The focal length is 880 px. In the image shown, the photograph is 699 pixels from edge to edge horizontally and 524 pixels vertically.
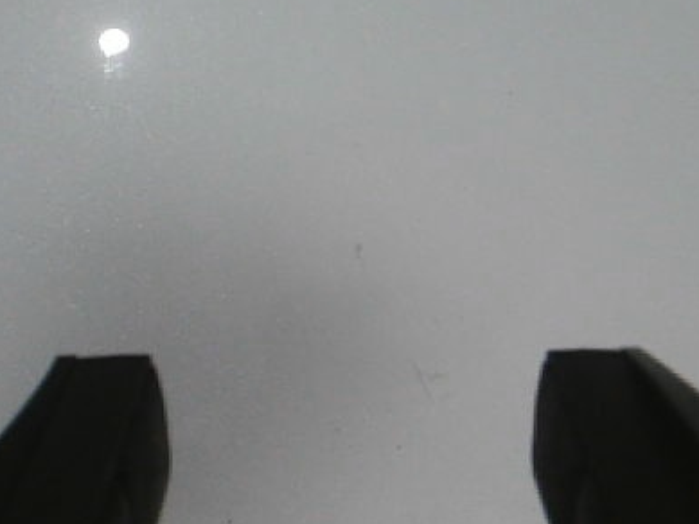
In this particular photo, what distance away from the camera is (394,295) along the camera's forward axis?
37.8 cm

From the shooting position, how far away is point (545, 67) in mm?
412

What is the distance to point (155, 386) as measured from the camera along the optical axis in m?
0.11

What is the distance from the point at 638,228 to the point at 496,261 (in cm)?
6.5

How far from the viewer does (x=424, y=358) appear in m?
0.37

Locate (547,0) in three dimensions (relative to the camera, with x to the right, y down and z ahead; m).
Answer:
(0.096, -0.127, 0.423)

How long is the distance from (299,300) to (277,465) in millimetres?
66

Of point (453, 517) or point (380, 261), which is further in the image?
point (380, 261)

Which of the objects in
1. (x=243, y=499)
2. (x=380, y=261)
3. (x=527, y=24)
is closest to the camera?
(x=243, y=499)

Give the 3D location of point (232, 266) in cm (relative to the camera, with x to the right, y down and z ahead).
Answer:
(-5.0, 0.2, 37.8)

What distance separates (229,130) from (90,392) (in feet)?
0.99

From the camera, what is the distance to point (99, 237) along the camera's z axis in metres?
0.38

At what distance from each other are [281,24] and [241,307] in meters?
0.14

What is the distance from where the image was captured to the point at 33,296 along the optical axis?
37.0 cm

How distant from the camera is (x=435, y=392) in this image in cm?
36.8

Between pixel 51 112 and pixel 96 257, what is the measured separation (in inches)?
2.88

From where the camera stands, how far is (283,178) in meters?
0.39

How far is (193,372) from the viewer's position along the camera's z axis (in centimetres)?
36.5

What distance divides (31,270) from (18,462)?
0.30 m

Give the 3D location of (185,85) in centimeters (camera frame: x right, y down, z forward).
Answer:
(-7.5, -8.1, 40.0)

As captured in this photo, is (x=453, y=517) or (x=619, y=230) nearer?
(x=453, y=517)

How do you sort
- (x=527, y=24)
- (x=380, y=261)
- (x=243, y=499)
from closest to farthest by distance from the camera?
(x=243, y=499)
(x=380, y=261)
(x=527, y=24)

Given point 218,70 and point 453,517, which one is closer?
point 453,517
